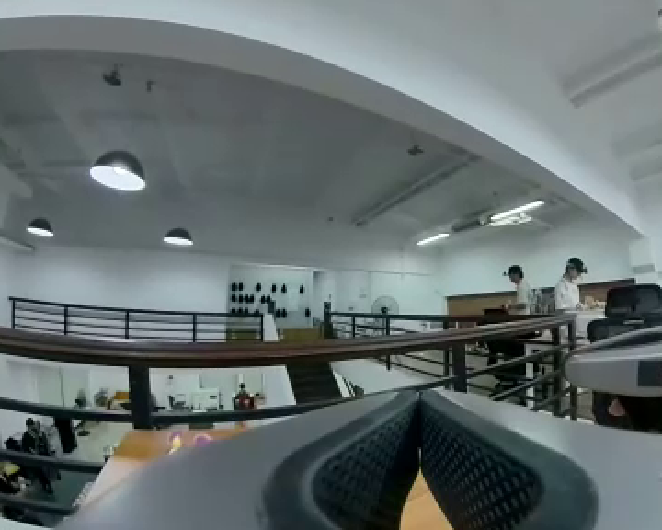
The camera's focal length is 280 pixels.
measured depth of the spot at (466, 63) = 1439 mm
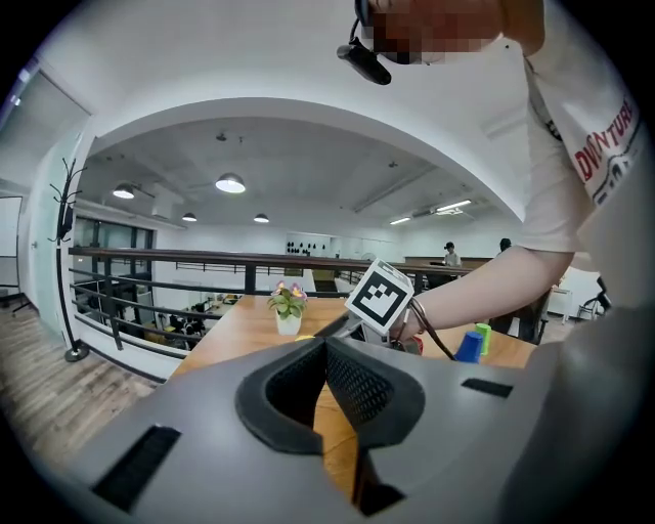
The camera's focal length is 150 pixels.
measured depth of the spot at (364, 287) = 191 mm
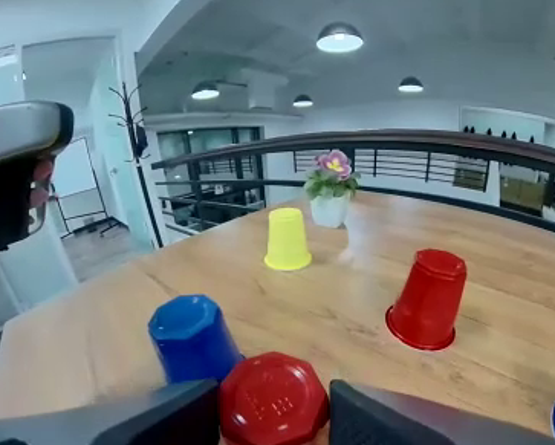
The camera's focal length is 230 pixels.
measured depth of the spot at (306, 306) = 245 mm
